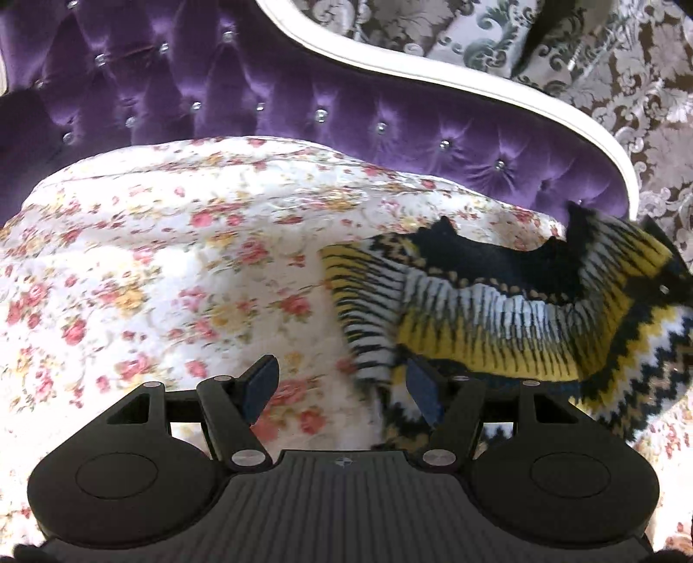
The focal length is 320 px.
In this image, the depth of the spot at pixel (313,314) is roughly 9 in.
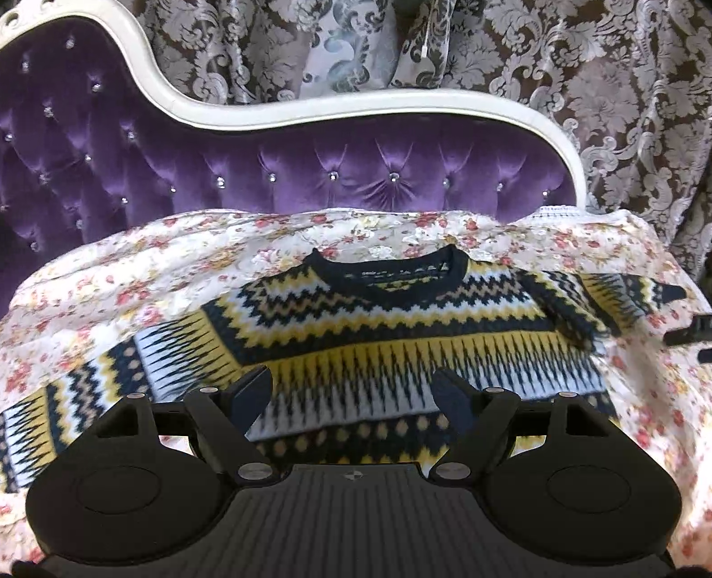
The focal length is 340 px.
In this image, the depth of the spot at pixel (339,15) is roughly 14 in.
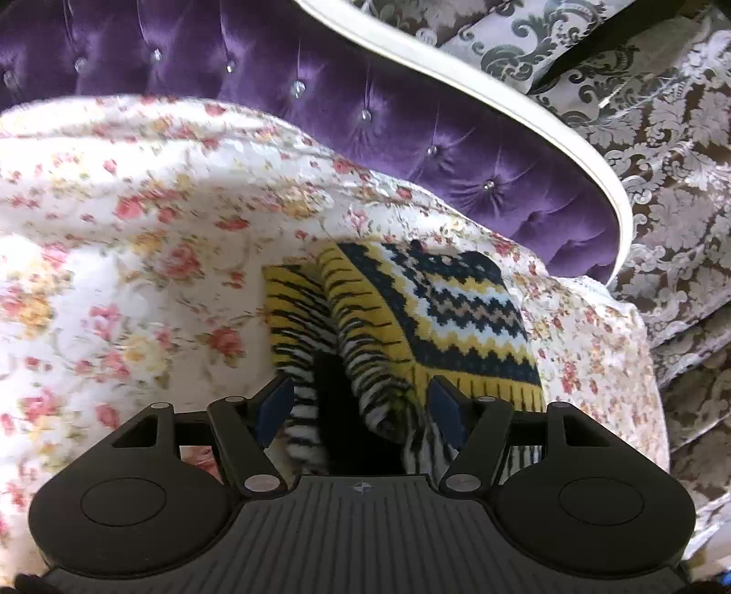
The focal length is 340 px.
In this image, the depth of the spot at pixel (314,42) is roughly 12 in.
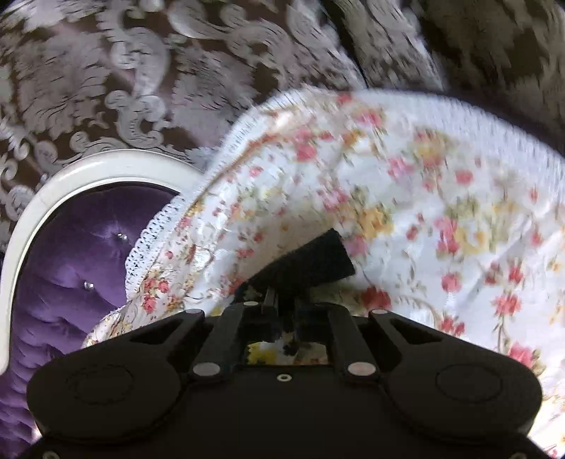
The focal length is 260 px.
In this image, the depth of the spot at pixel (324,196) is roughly 8 in.
